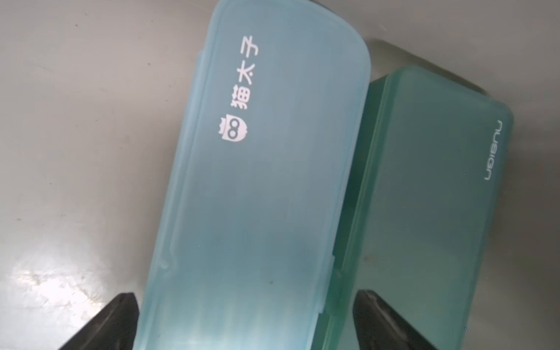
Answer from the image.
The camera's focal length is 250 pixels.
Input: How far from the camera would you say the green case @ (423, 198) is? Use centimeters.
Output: 11.6cm
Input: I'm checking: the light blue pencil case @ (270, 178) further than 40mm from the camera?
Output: yes
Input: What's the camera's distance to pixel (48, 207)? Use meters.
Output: 0.088m
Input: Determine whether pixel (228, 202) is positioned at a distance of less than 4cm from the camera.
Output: no
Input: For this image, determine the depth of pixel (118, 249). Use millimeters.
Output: 98mm
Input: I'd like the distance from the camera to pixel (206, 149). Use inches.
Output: 3.5in
